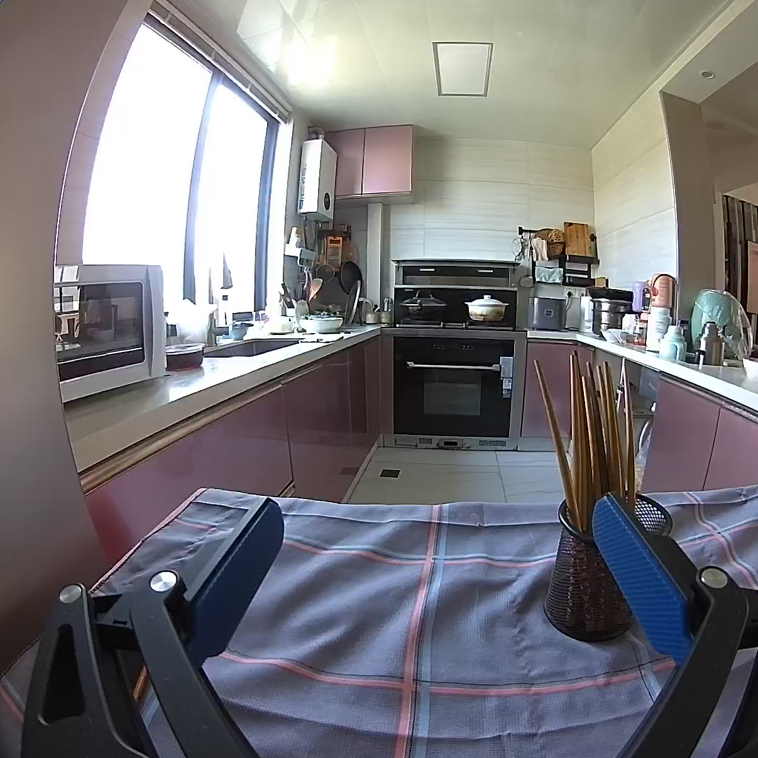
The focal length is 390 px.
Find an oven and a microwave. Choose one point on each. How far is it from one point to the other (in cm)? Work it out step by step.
Oven: at (457, 386), depth: about 253.3 cm
Microwave: at (114, 327), depth: about 53.6 cm
Difference in the image plane: about 74.8 cm
Depth difference = 253.3 - 53.6 = 199.7 cm
Distance = sqrt(difference in the image plane^2 + depth difference^2) = sqrt(74.8^2 + 199.7^2) = 213.2 cm
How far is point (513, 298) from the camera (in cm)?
274.2
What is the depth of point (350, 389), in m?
1.777
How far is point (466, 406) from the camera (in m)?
2.561
